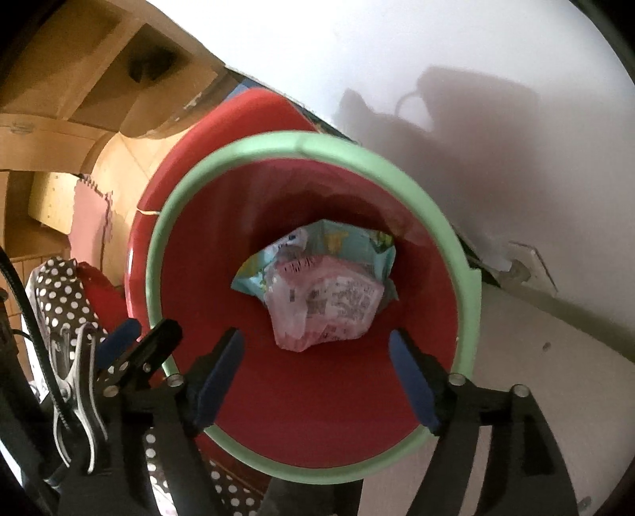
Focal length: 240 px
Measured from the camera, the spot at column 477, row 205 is 26.2 cm away.
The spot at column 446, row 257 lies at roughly 11.1 cm from the camera.
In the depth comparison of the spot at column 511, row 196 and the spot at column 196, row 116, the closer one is the spot at column 511, row 196.
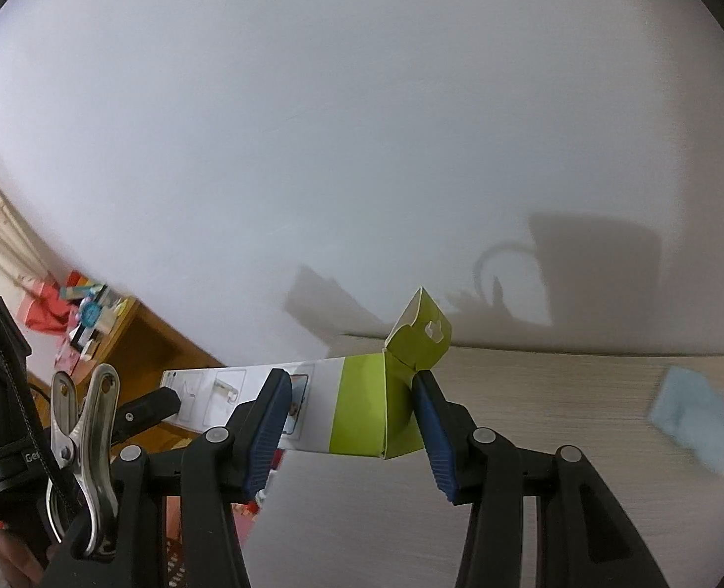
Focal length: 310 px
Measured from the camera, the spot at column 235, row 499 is 6.3 cm away.
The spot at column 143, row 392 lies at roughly 107.1 cm from the camera.
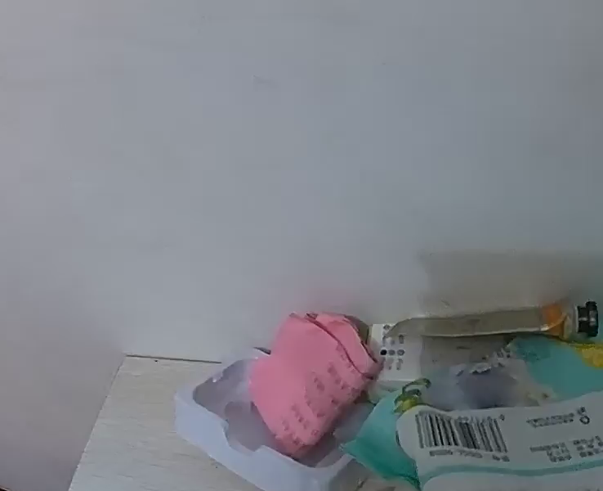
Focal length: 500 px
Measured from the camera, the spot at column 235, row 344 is 36.6 cm away.
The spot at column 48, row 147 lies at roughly 28.1 cm from the camera.
